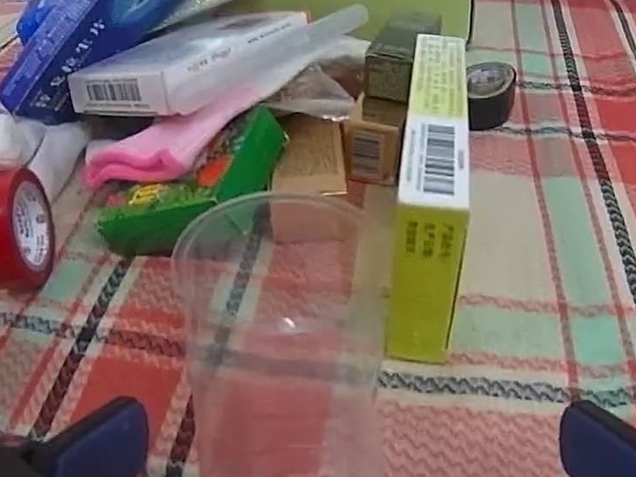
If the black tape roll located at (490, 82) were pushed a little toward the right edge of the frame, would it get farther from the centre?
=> yes
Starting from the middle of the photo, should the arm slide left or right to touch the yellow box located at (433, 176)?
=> right
